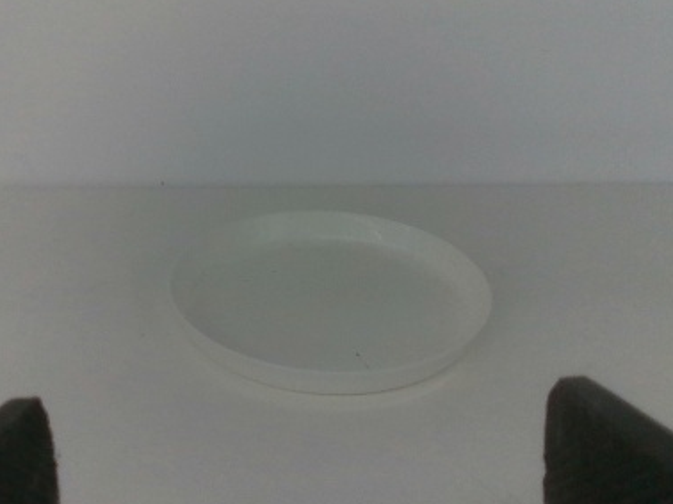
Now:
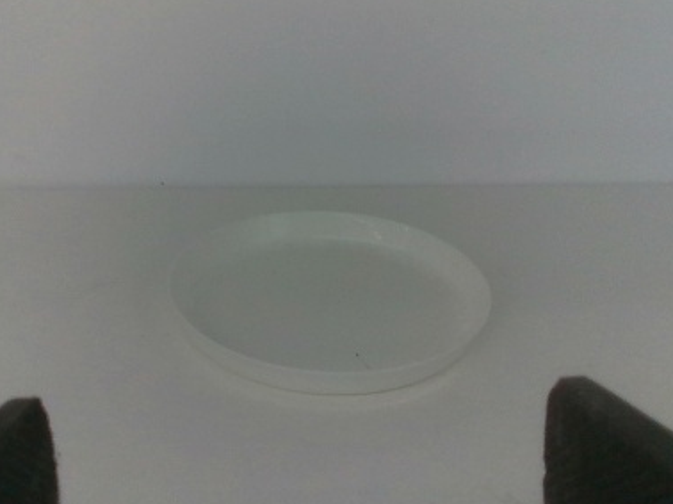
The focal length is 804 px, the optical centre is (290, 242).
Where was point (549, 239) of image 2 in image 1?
[550, 239]
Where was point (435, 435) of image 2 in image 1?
[436, 435]
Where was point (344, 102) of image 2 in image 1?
[344, 101]
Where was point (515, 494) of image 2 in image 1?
[516, 494]
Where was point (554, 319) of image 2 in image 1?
[555, 319]
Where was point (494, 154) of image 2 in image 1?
[494, 153]
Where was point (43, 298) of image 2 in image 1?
[43, 297]
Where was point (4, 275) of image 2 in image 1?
[4, 274]
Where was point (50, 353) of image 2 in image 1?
[50, 353]
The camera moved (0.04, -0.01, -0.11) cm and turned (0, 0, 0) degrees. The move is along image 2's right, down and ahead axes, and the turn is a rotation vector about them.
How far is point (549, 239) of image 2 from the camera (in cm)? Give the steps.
Match in image 1: (550, 239)
Lens distortion: small
Corrected for the turn = (550, 239) rotated by (0, 0, 0) degrees = (550, 239)
Disparity in x = 550 - 549 = 1 px, too small to triangulate
Estimated depth ≈ 57.5 cm
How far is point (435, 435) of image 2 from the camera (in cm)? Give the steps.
Match in image 1: (436, 435)
Lens distortion: small
Corrected for the turn = (436, 435) rotated by (0, 0, 0) degrees = (436, 435)
Disparity in x = 436 - 435 = 1 px, too small to triangulate
Estimated depth ≈ 38.0 cm
